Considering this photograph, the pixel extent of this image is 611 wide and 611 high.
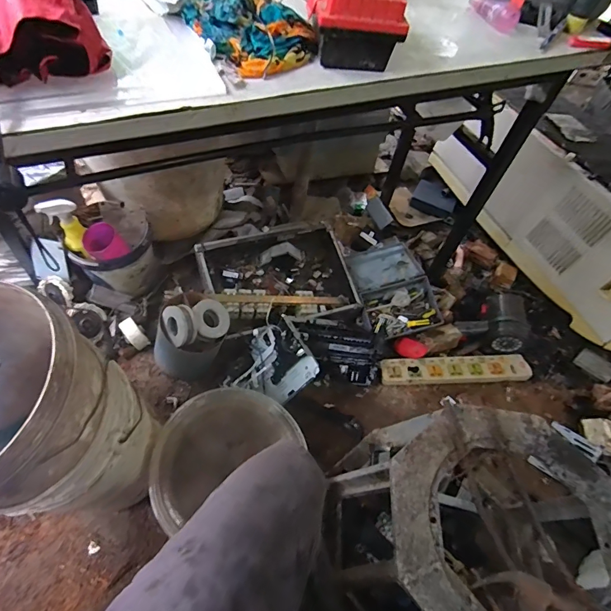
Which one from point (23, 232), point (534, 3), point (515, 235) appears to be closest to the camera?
point (534, 3)

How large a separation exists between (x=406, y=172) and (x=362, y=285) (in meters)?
0.621

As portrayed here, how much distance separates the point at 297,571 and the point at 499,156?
0.923m

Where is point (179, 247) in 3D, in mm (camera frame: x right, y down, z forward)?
(-423, -191, 1275)

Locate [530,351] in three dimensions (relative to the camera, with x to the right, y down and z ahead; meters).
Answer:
(0.632, 0.134, 1.195)

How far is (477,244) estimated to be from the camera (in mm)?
1394

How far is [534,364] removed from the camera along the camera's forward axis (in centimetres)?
118.4

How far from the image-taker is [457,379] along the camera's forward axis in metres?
1.125

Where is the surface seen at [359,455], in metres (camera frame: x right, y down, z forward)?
(0.124, 0.363, 0.958)

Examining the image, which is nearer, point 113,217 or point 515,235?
point 113,217

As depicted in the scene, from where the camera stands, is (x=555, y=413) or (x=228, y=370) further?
(x=555, y=413)

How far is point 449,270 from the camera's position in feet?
4.315

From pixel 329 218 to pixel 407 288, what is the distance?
0.378 metres

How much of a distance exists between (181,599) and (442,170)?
5.037 ft

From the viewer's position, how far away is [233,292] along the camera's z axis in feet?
3.610

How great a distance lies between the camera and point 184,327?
33.81 inches

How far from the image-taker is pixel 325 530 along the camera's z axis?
33.84 inches

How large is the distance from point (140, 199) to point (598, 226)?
121.9cm

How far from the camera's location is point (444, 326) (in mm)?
1185

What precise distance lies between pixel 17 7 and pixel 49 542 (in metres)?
0.958

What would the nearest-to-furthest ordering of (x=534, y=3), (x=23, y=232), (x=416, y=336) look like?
(x=534, y=3) < (x=23, y=232) < (x=416, y=336)

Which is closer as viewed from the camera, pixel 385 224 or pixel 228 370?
pixel 228 370

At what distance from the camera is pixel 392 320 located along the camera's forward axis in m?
1.170
